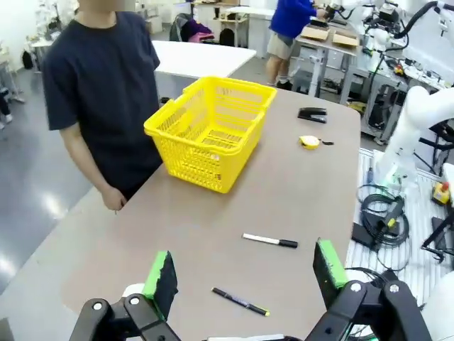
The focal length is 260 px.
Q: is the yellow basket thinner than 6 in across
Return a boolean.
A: False
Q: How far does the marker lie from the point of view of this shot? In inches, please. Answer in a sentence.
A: That's 23.8 in.
